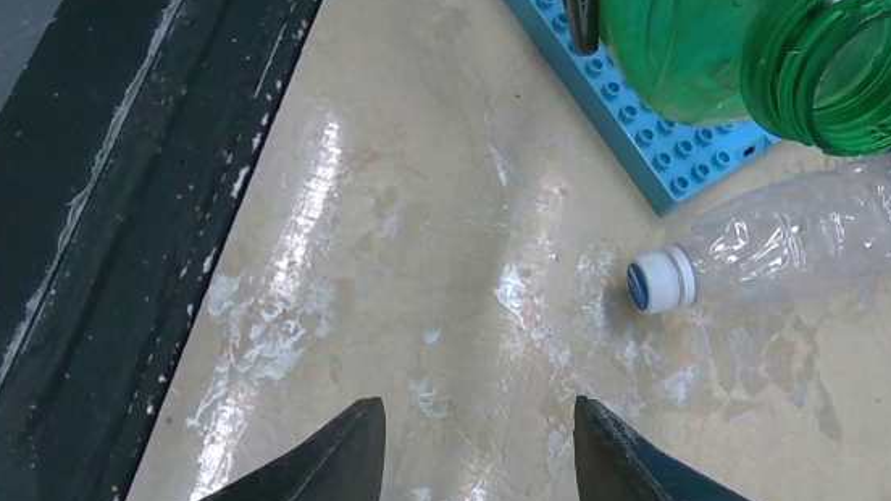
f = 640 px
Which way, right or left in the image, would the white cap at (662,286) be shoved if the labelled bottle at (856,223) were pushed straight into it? left
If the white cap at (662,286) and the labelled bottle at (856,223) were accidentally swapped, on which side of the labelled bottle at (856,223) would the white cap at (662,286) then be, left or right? right
